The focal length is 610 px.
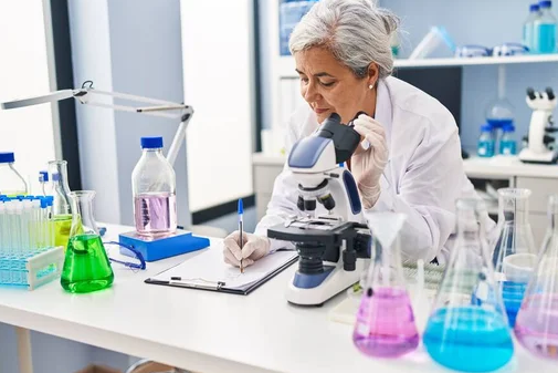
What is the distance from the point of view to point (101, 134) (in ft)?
7.63

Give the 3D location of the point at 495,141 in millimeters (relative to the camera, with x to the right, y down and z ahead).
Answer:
(1073, -224, 2983)

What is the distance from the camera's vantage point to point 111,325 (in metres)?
1.07

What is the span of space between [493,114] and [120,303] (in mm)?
2383

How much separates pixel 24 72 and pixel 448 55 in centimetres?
200

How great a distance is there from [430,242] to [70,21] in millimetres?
1652

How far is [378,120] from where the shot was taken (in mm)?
1614

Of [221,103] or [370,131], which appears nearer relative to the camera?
[370,131]

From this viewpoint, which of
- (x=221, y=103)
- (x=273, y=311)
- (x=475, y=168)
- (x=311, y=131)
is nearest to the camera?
(x=273, y=311)

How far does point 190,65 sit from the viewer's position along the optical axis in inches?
124

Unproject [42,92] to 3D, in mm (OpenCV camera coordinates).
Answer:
(-871, -346, 2264)

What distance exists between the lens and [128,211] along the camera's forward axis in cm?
237

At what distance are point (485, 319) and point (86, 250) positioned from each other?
0.79 metres

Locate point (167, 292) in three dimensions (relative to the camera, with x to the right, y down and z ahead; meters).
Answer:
(-0.23, 0.21, 1.23)

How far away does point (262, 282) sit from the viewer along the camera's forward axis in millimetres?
1261

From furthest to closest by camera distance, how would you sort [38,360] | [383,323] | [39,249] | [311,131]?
[38,360], [311,131], [39,249], [383,323]

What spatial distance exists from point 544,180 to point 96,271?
1965 mm

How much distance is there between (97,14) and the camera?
88.7 inches

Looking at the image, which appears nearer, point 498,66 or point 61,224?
point 61,224

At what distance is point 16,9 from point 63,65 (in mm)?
248

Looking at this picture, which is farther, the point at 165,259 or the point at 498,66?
the point at 498,66

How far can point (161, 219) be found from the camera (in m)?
1.56

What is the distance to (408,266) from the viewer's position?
4.43ft
